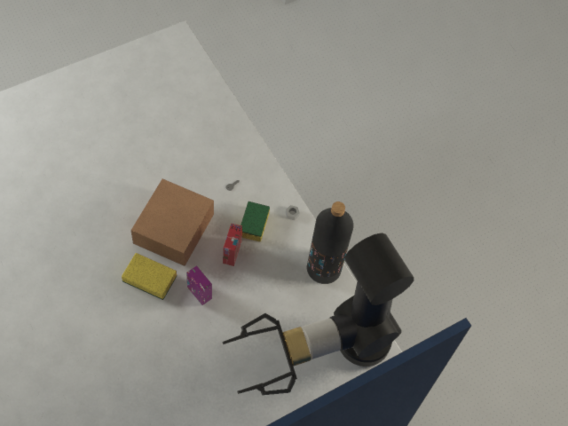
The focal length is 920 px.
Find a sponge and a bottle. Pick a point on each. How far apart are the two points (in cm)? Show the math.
Sponge: pixel (149, 276), depth ≈ 223.1 cm
Bottle: pixel (329, 243), depth ≈ 209.4 cm
Difference in the image plane ≈ 43.9 cm
Depth difference = 223.1 − 209.4 = 13.7 cm
Straight-line distance = √(difference in the image plane² + depth difference²) = √(43.9² + 13.7²) = 46.0 cm
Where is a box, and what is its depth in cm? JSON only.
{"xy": [199, 285], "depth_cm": 216.5}
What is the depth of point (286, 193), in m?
2.404
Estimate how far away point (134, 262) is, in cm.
224.7
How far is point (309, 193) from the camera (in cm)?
319.6
